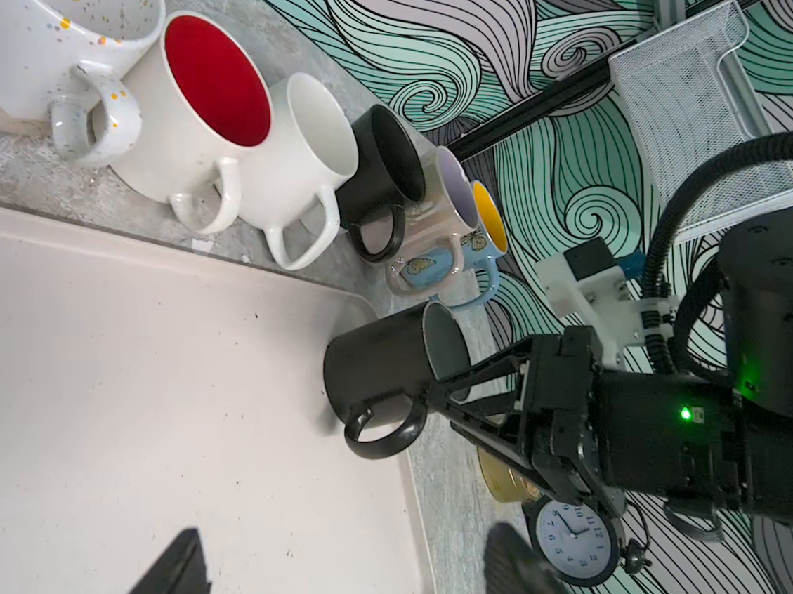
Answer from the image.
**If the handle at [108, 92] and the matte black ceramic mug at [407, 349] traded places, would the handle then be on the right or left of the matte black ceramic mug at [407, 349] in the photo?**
right

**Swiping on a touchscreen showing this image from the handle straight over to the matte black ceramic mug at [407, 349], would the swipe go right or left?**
right

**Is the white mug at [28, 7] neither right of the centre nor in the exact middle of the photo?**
yes

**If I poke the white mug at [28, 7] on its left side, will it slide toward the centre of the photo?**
yes

